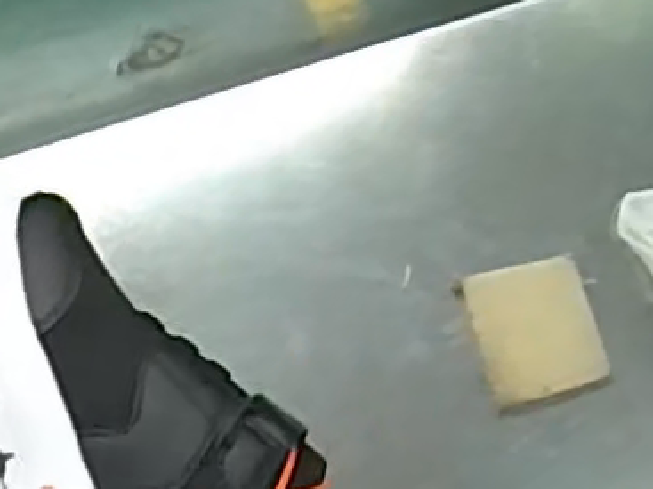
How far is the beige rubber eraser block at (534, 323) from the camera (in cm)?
47.8
